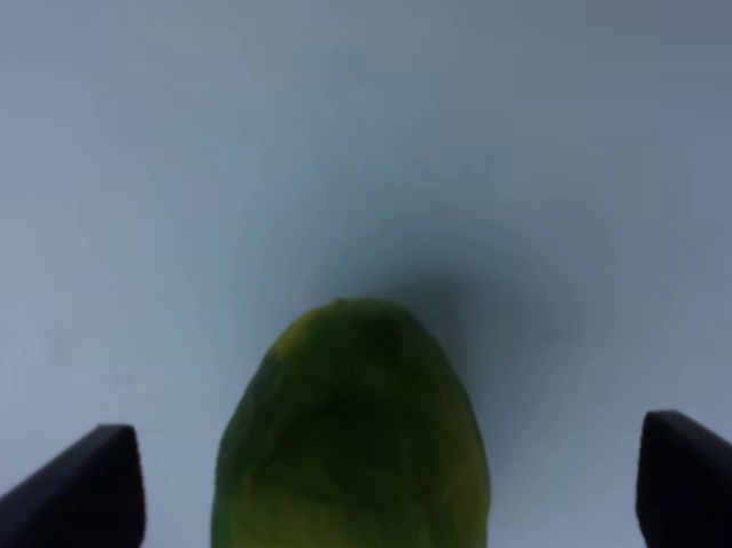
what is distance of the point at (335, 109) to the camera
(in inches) Estimated at 7.0 inches.
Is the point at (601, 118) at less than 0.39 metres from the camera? yes
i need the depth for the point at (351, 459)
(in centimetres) Approximately 12.4 centimetres.
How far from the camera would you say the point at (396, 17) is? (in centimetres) About 17.5 centimetres from the camera.
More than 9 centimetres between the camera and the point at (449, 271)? yes
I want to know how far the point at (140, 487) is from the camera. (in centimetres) It's about 12.0 centimetres away.
